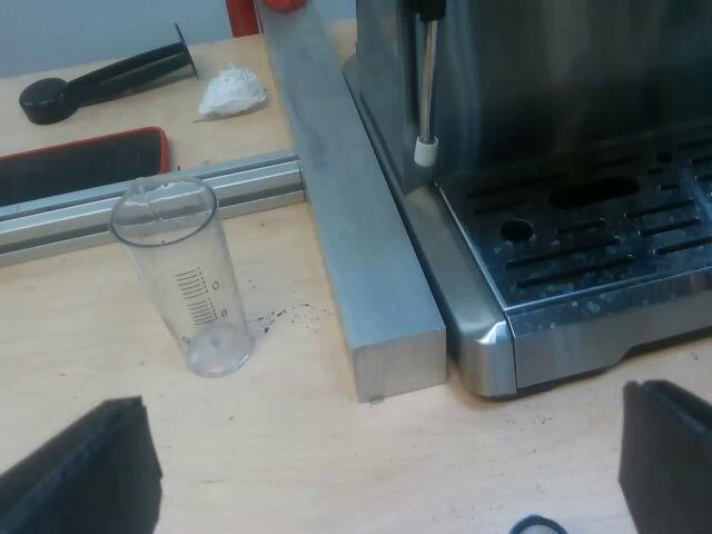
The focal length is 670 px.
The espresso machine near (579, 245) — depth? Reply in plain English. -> The espresso machine near (579, 245) appears at a camera distance of 37.3 cm.
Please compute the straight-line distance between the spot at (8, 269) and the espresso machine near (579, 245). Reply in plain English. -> A straight line from the spot at (8, 269) to the espresso machine near (579, 245) would be 38.8 cm long.
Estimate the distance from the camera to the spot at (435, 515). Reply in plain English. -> The range from the camera to the spot at (435, 515) is 33.4 cm.
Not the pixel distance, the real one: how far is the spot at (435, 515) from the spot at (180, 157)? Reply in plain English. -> The distance separating the spot at (435, 515) and the spot at (180, 157) is roughly 36.6 cm.
